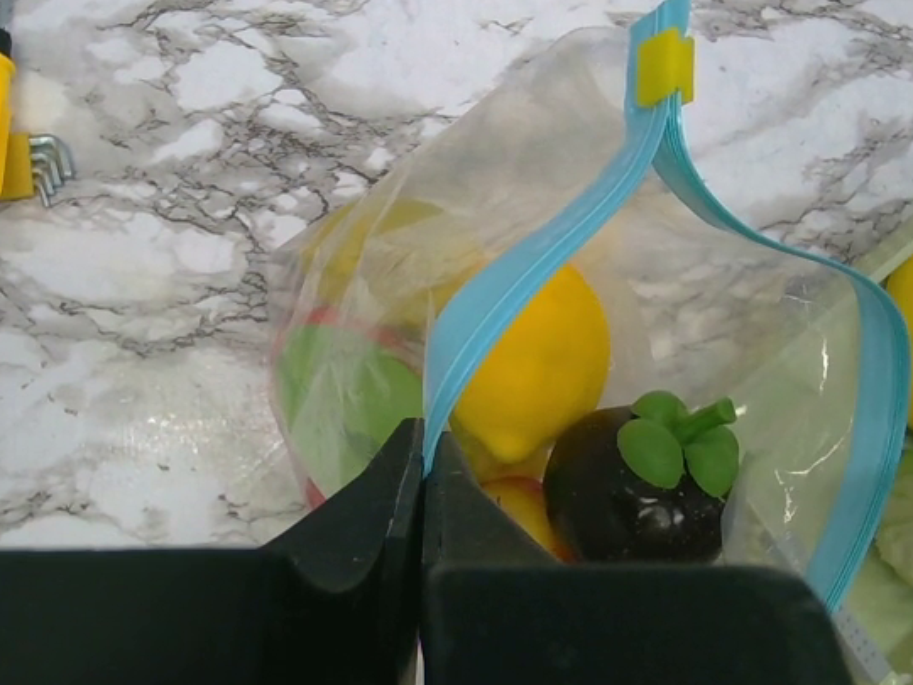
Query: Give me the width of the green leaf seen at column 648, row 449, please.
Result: 2.3 cm.
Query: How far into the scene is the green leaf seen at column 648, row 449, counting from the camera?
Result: 20.5 cm.
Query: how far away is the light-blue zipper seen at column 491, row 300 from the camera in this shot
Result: 12.2 cm.
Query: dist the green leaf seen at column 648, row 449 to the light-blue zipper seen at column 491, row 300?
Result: 10.6 cm.
